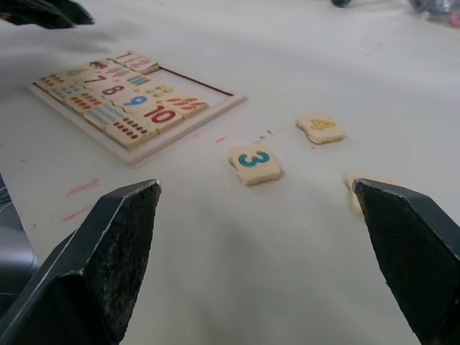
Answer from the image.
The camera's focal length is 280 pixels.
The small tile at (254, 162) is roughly 27 mm across.
